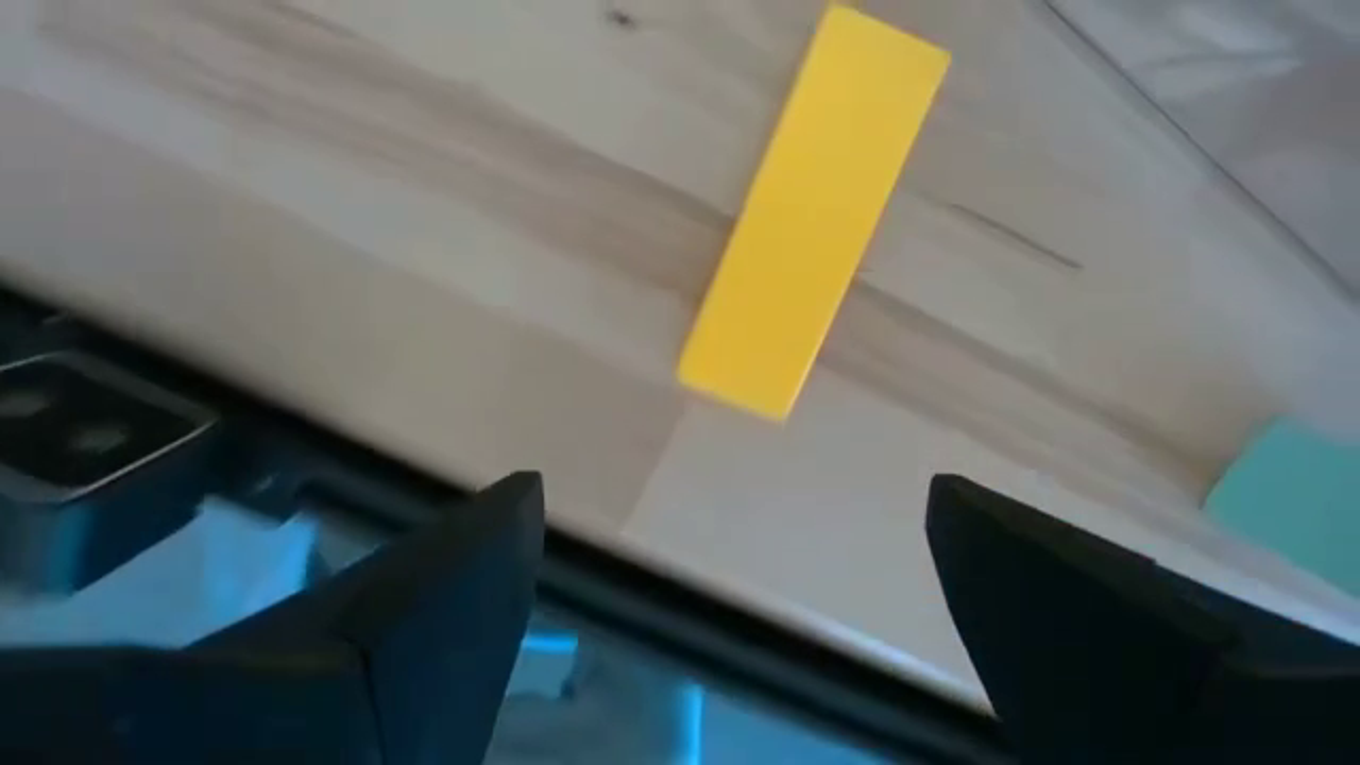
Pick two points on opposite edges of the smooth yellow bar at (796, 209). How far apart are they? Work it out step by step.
Real size ≈ 3.0 cm
Edges: (749, 189), (870, 241)
Size in the image = √((870 - 749)² + (241 - 189)²) = 132 px
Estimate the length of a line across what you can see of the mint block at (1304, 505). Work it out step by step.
Real size ≈ 3.2 cm
Edges: (1280, 552), (1337, 443)
Size in the image = √((1337 - 1280)² + (552 - 443)²) = 123 px
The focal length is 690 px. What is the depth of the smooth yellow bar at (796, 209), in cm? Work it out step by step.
Distance from the camera = focal length × real size / size in the image = 690 × 3.0 / 132 = 15.7 cm
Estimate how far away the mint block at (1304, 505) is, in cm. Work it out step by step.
Distance from the camera = focal length × real size / size in the image = 690 × 3.2 / 123 = 18.0 cm
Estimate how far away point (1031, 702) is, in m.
0.079
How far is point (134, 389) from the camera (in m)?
0.173
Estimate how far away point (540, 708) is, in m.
0.199
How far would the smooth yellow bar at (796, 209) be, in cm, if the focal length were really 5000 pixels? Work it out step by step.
Distance from the camera = focal length × real size / size in the image = 5000 × 3.0 / 132 = 113.6 cm
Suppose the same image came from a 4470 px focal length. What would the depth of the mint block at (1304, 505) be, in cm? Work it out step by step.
Distance from the camera = focal length × real size / size in the image = 4470 × 3.2 / 123 = 116.3 cm
